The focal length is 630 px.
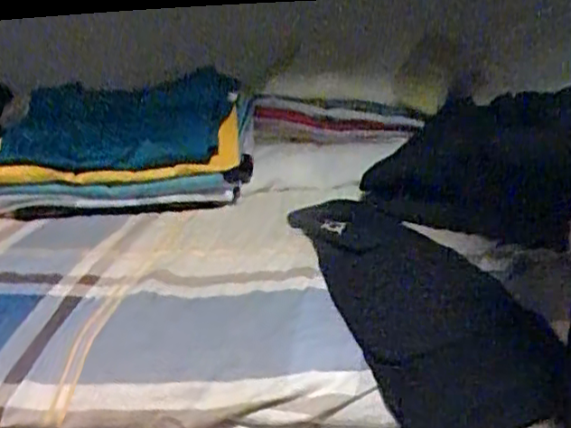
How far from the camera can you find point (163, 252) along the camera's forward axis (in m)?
0.73

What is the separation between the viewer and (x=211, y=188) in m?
0.84

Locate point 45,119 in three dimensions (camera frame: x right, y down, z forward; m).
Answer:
(-0.343, -0.135, 0.900)

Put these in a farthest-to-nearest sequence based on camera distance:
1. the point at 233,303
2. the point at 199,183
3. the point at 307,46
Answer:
the point at 199,183
the point at 307,46
the point at 233,303

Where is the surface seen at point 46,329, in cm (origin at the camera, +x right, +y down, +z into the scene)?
(-24.1, 11.6, 63.4)

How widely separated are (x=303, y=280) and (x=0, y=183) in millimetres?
501

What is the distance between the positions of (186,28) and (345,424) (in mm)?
555

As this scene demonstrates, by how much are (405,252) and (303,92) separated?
30.5 centimetres

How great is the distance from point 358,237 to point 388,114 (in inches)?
8.02

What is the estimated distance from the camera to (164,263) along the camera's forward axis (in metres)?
0.72

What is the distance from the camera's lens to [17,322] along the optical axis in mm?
652

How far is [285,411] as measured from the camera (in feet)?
1.74

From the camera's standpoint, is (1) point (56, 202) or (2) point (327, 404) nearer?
(2) point (327, 404)

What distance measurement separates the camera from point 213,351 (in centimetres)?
61.1

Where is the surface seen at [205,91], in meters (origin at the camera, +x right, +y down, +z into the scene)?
(-0.104, -0.160, 0.824)

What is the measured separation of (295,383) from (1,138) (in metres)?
0.59

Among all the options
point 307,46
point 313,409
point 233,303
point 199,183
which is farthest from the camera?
point 199,183

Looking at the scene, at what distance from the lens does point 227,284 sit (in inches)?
25.53

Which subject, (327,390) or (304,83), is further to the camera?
(304,83)

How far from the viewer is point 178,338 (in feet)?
2.01

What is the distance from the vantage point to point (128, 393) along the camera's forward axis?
0.57 m

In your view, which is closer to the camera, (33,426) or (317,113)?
(33,426)

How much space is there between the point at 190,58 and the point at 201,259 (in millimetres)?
282
